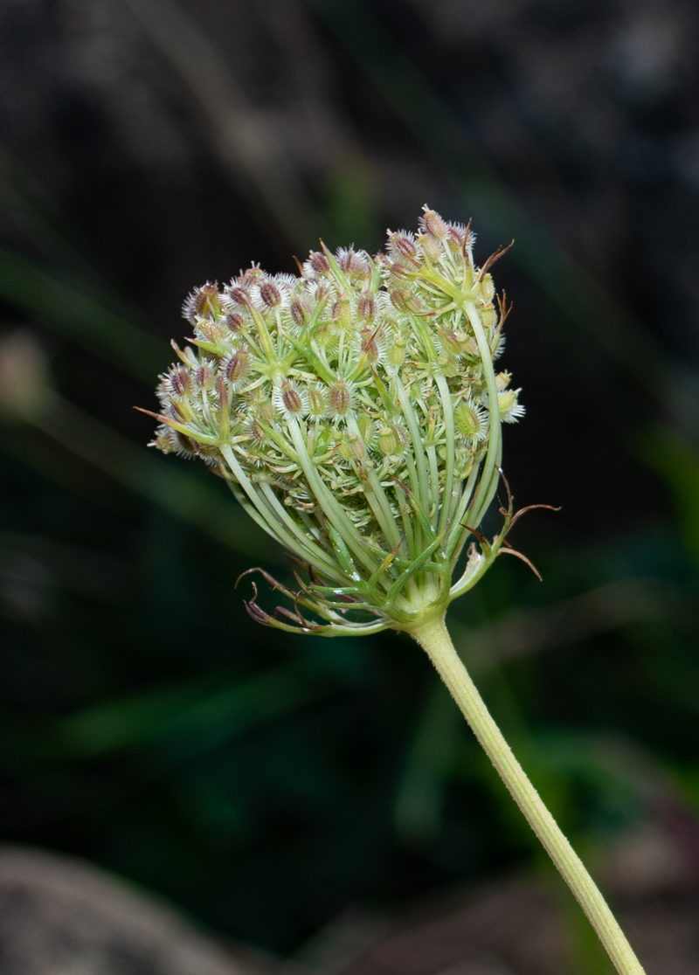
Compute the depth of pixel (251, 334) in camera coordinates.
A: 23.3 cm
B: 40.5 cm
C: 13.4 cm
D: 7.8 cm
C: 13.4 cm
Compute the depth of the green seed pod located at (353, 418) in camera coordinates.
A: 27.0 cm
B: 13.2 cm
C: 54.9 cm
B: 13.2 cm
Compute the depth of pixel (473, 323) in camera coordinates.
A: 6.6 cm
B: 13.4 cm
B: 13.4 cm
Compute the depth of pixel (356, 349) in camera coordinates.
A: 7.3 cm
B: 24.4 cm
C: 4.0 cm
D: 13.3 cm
D: 13.3 cm
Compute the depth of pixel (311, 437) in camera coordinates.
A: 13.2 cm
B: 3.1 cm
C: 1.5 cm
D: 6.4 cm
A: 13.2 cm
